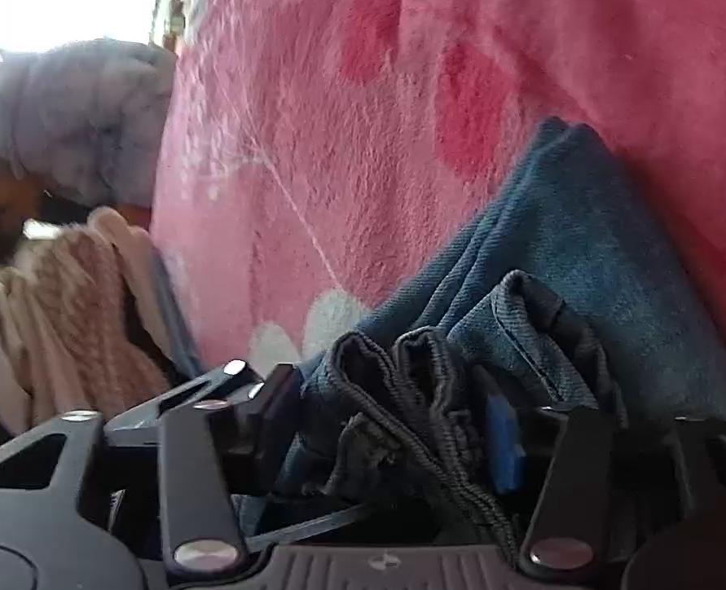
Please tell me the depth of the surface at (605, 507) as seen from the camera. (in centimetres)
6.7
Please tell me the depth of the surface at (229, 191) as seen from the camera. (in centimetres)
40.7
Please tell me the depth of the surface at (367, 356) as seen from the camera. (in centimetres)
13.3
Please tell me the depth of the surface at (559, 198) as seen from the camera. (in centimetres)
13.6
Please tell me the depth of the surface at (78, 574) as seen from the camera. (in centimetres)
5.1
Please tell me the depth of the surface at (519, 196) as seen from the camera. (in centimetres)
14.4
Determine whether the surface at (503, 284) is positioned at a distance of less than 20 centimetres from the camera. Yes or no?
Yes.
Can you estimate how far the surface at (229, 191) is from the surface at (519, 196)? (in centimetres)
29.7
